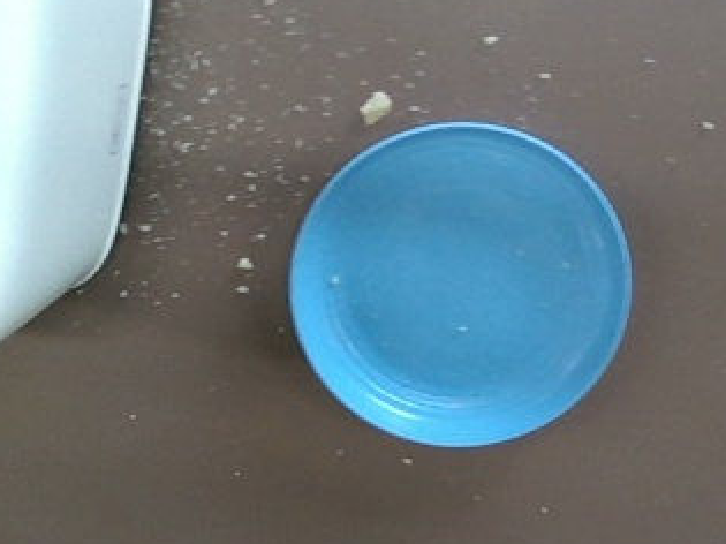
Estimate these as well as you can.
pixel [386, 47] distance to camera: 0.51 metres
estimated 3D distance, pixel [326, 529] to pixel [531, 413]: 0.16 metres
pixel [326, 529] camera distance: 0.60 metres
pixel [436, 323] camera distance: 0.55 metres
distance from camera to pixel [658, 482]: 0.58 metres
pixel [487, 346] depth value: 0.55 metres
